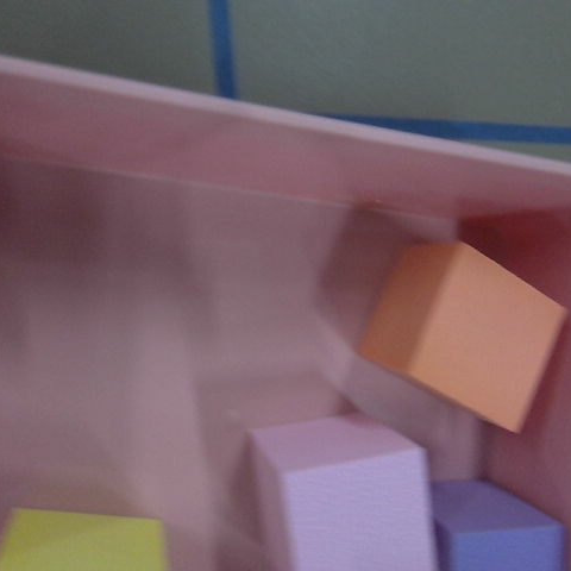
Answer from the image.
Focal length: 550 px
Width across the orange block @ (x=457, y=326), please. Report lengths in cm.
8.3 centimetres

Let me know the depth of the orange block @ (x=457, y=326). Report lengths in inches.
9.4 inches

